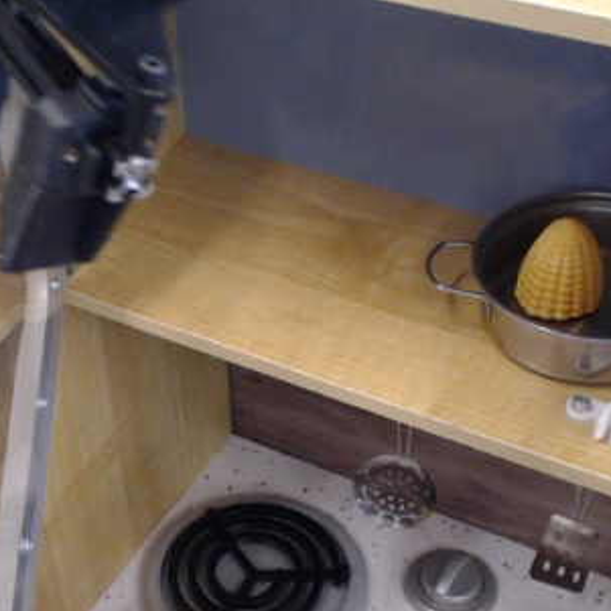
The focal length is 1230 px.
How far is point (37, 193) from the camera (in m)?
0.275
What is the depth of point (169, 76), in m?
0.256
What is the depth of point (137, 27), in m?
0.266
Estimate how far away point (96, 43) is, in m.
0.257
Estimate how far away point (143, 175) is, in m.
0.269
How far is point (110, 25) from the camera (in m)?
0.263
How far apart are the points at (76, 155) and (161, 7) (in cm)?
4.0
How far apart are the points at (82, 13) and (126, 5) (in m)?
0.013
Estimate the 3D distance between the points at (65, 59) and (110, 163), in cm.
3.5
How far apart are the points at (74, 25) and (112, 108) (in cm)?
1.9
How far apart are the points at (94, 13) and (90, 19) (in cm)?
0.3
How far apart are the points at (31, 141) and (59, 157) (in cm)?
0.9
